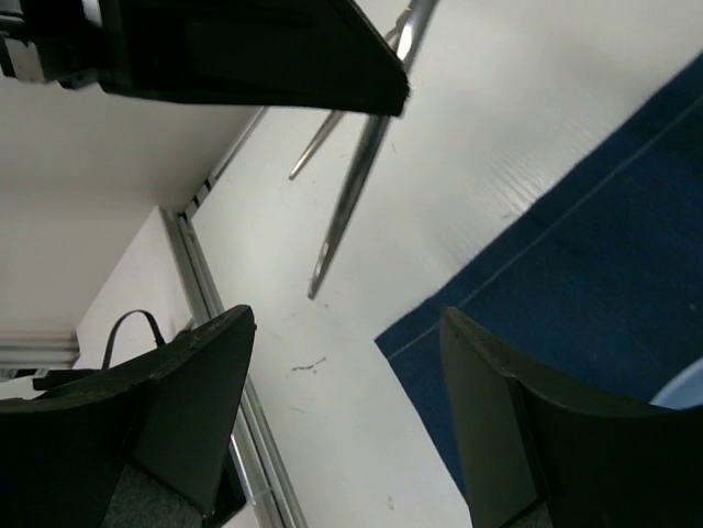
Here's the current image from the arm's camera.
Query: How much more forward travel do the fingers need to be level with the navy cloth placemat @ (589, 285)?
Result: 66 mm
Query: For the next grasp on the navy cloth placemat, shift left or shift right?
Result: right
